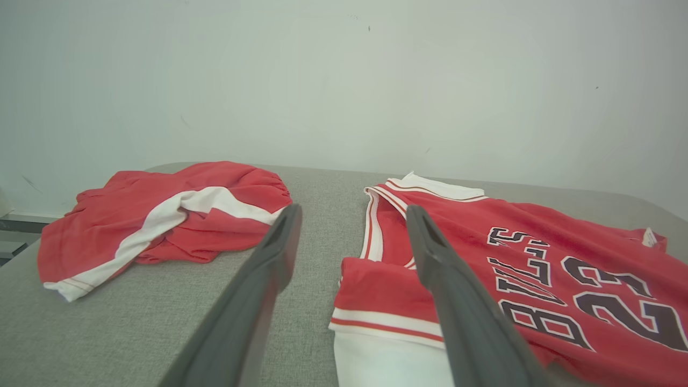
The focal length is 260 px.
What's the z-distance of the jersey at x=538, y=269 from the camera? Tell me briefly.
260 mm from the camera.

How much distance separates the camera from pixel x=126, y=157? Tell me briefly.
Depth: 626 mm.

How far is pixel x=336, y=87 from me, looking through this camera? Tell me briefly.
About 574 mm.

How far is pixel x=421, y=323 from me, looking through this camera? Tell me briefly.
About 209 mm.

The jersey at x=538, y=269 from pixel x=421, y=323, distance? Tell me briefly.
About 149 mm, straight-line.

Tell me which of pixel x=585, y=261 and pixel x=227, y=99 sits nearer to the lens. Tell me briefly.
Pixel x=585, y=261 is closer to the camera.

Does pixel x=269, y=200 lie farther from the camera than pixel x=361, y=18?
no

